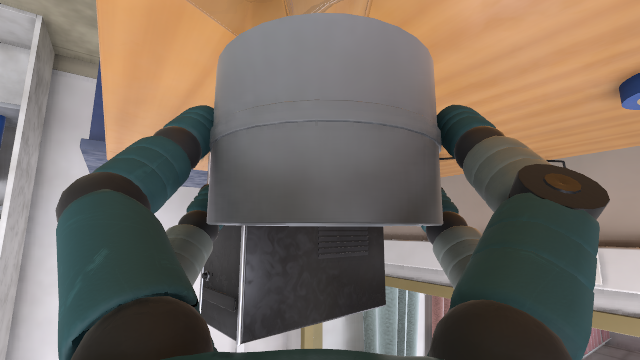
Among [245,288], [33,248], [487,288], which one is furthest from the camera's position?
[33,248]

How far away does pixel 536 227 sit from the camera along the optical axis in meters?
0.06

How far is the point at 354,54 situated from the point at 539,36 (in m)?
0.33

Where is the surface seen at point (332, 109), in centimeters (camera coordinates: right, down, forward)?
(0.3, -1.9, 8.0)

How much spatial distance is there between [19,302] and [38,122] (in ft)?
2.89

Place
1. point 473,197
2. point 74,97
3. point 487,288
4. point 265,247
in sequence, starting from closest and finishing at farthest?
point 487,288, point 265,247, point 473,197, point 74,97

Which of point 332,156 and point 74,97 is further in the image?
point 74,97

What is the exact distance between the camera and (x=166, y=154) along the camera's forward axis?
8.7 centimetres

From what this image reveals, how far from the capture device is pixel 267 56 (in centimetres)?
8.7

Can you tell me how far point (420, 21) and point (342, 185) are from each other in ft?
0.91

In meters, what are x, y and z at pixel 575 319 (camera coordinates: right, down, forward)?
(0.037, 0.020, 0.043)

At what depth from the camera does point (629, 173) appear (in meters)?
0.80

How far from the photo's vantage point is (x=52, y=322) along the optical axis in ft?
4.94

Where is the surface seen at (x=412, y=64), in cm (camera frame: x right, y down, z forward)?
(2.9, -3.6, 9.3)

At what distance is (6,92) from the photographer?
150.7cm

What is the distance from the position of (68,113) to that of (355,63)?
2129mm

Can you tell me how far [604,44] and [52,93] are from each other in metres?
2.21

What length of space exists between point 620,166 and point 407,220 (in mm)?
1081

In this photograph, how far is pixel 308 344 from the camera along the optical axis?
198.7cm

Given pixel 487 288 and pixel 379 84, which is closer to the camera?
pixel 487 288

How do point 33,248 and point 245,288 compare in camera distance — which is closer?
point 245,288

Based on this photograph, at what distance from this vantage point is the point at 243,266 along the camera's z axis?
511mm

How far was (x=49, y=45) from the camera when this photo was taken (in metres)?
1.53
